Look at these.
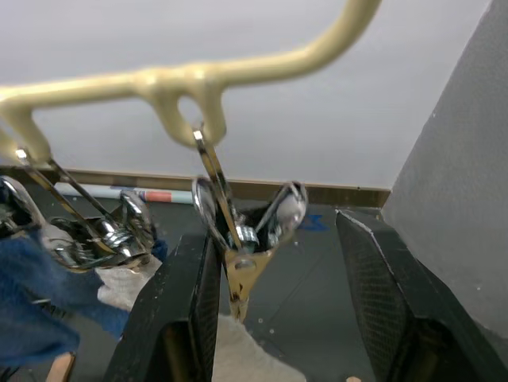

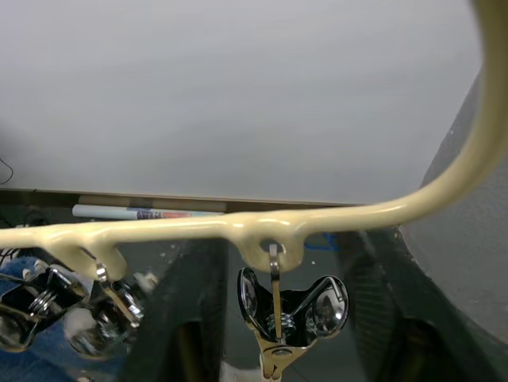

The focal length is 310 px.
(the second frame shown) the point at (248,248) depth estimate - 0.082m
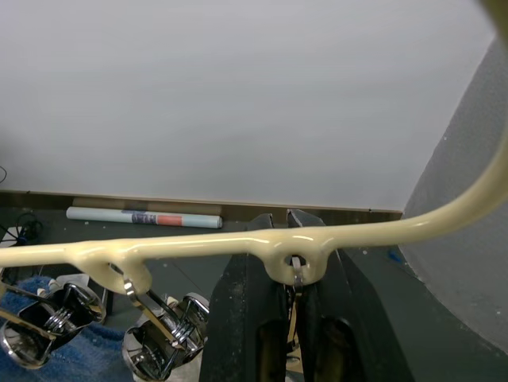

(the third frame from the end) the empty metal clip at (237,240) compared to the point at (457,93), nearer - the empty metal clip at (237,240)
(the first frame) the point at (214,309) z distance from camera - 0.078m
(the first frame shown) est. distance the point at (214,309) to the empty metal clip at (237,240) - 0.019m
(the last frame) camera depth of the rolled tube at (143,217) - 1.105m
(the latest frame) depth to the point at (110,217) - 1.124m
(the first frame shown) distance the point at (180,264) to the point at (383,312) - 0.048m
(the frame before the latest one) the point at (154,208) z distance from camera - 1.116m
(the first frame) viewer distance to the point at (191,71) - 0.075m
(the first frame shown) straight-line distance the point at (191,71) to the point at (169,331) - 0.058m
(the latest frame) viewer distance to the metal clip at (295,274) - 0.066m
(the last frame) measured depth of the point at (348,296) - 0.062m
